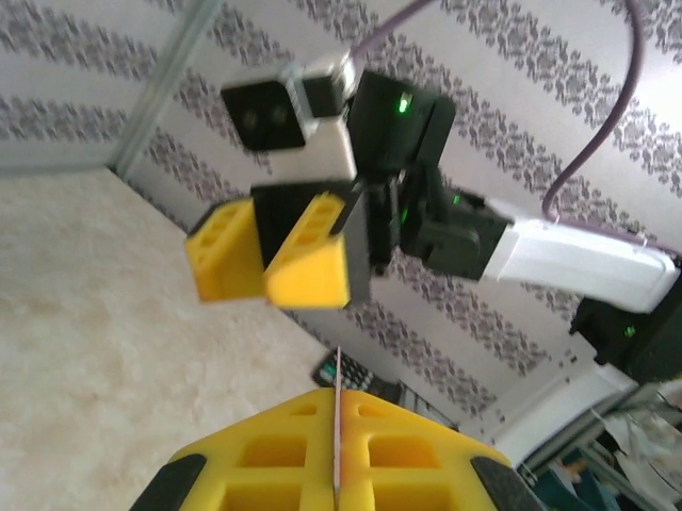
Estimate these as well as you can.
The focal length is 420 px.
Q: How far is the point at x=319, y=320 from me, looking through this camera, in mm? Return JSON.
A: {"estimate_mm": 857}
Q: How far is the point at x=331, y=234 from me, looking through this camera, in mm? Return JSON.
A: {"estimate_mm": 183}
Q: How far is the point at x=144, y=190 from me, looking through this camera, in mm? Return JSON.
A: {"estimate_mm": 875}
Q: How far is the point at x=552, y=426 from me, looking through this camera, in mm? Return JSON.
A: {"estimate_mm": 440}
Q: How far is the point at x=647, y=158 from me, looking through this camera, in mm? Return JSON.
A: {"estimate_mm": 675}
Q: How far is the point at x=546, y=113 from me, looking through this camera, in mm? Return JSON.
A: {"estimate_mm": 680}
